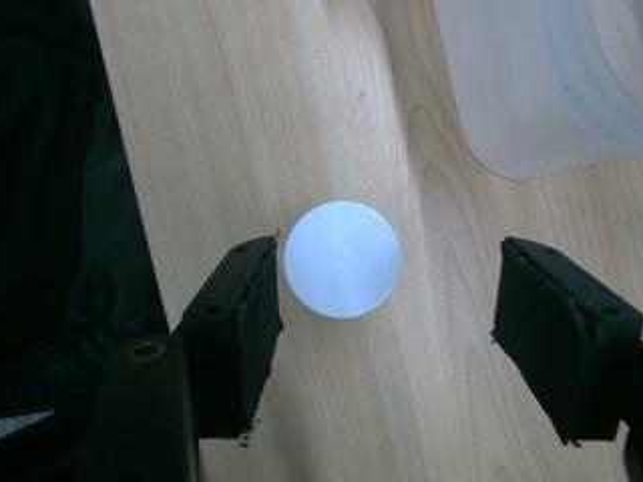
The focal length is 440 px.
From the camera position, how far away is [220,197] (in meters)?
0.203

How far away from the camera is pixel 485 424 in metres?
0.201

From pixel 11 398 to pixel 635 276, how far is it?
424mm

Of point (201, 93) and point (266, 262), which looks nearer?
point (266, 262)

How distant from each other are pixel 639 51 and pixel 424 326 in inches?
6.59

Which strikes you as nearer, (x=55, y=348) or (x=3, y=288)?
(x=3, y=288)

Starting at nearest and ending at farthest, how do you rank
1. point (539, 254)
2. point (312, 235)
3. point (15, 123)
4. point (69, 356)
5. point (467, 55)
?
1. point (539, 254)
2. point (312, 235)
3. point (467, 55)
4. point (15, 123)
5. point (69, 356)

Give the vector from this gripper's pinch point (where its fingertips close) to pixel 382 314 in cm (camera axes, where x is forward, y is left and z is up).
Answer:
(9.0, -1.2, -2.8)

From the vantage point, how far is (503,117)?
7.83 inches

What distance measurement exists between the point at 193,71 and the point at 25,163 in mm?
128

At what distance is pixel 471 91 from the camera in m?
0.199

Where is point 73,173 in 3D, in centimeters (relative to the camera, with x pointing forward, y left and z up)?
(27.5, 15.0, 4.1)

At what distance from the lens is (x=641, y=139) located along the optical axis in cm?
10.3

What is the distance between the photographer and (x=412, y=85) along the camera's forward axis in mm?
200

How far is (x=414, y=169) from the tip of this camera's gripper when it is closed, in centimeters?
10.1

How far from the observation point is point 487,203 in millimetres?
200

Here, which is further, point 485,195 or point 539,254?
point 485,195

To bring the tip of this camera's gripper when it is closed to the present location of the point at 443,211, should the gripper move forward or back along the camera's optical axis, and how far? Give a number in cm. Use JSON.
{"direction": "forward", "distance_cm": 8.9}

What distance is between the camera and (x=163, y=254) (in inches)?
8.02

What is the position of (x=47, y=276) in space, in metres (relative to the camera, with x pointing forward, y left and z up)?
(0.277, 0.166, -0.021)

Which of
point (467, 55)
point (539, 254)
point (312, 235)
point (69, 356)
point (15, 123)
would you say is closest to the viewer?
point (539, 254)

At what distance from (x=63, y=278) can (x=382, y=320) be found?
205 mm

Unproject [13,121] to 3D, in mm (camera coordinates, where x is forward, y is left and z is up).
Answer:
(251, 170, 66)

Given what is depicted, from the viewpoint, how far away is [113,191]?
10.89 inches

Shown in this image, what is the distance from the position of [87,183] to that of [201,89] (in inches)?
4.80

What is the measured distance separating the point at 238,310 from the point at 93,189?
0.796 ft

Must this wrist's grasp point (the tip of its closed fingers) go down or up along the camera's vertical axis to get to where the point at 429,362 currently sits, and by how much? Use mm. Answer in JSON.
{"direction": "down", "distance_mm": 51}
